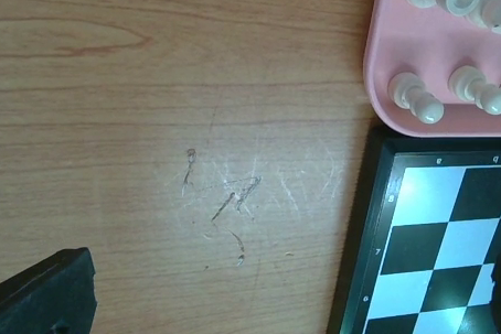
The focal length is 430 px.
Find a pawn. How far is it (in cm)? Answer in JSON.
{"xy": [406, 87], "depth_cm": 18.4}
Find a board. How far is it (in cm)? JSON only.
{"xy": [443, 203], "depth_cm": 21.1}
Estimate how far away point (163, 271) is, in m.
0.207
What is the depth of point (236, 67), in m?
0.174
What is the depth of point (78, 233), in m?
0.187
